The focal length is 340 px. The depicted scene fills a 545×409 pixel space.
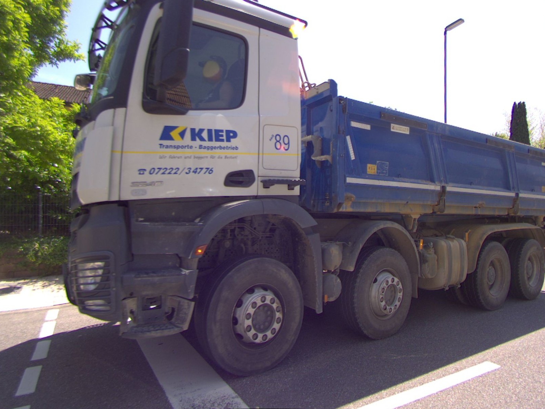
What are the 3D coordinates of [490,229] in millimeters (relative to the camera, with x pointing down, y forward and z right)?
(385, 5464, 3520)

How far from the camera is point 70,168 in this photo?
7589 mm

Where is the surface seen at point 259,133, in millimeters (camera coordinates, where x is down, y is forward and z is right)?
(-637, 3129, -127)

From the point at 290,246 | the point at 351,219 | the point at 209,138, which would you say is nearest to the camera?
the point at 209,138

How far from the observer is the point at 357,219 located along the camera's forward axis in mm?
4730

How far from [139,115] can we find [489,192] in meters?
5.06

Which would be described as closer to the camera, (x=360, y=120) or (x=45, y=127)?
(x=360, y=120)

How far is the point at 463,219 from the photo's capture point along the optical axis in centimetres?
637

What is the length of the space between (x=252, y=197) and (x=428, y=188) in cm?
257

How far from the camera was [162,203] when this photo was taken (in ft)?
9.17

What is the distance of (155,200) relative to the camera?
2748 mm

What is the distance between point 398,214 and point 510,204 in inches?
87.9

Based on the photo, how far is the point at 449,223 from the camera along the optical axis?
20.2 ft

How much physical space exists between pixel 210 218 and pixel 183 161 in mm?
571

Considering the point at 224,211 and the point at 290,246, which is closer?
the point at 224,211

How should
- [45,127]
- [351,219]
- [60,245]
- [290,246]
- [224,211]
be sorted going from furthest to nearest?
1. [60,245]
2. [45,127]
3. [351,219]
4. [290,246]
5. [224,211]

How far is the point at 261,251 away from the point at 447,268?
8.74ft

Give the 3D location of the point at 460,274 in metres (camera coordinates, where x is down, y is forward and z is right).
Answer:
(0.97, 4.87, 2.71)

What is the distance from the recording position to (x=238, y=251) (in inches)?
117

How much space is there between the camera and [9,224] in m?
8.31

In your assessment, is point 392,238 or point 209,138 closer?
point 209,138

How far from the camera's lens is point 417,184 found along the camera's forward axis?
4.31 m

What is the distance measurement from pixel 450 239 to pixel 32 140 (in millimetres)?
7410
